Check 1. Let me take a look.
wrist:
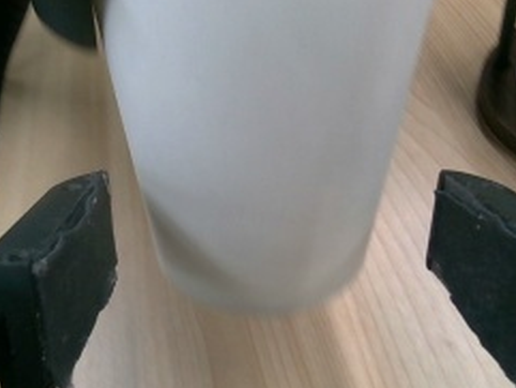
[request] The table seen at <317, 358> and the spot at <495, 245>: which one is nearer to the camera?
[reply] The spot at <495, 245>
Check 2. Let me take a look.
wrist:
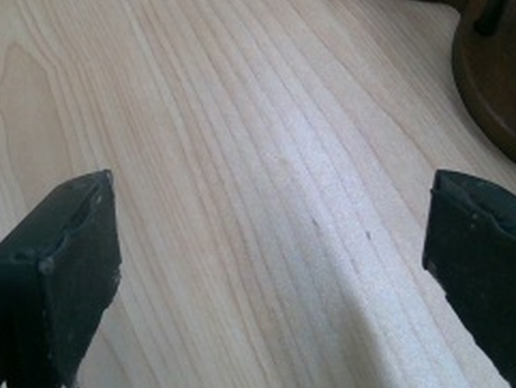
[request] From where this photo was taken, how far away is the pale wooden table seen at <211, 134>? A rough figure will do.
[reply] Approximately 17 centimetres
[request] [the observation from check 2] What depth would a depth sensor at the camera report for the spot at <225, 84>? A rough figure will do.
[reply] Approximately 18 centimetres
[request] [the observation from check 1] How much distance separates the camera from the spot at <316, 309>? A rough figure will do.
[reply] Approximately 20 centimetres
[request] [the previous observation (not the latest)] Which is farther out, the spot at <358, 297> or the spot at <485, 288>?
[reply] The spot at <358, 297>
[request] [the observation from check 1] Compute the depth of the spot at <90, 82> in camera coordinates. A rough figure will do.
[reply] Approximately 31 centimetres
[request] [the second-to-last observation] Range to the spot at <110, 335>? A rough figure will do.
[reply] Approximately 21 centimetres
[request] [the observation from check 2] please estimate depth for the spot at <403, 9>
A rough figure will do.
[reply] Approximately 19 centimetres
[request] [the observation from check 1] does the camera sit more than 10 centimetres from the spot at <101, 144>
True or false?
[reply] True
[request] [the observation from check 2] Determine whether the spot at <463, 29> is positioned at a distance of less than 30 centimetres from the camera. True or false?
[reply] True
